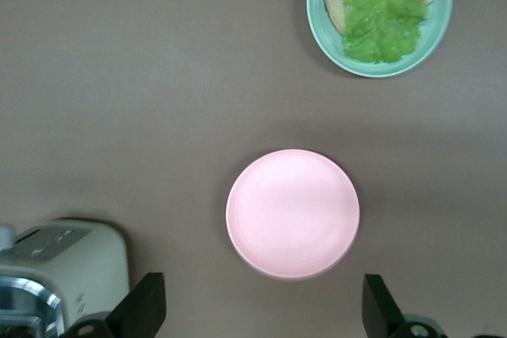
Query: For my lab report, what is the width of the pink plate at (293, 211)?
Result: Approximately 201 mm.
Query: Estimate the distance that separates the toaster at (63, 268) and the pink plate at (293, 211).
Result: Approximately 304 mm.
Query: So which is further, the blue plate at (333, 38) or the toaster?
Result: The blue plate.
